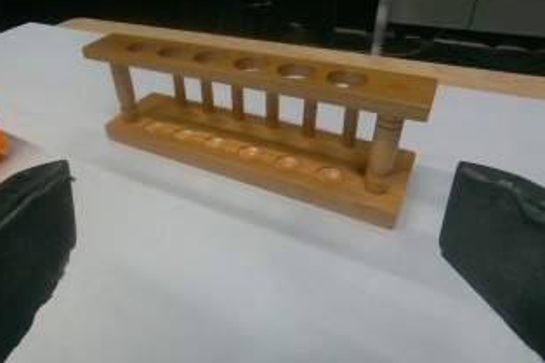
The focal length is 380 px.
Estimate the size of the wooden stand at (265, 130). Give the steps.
Physical span ≈ 23.0 cm
Opposite edges: (122, 109), (414, 153)
Span in the image = √((414 − 122)² + (153 − 109)²) = 295 px
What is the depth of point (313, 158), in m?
0.268
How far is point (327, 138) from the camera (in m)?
0.286
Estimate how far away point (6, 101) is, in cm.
41.8
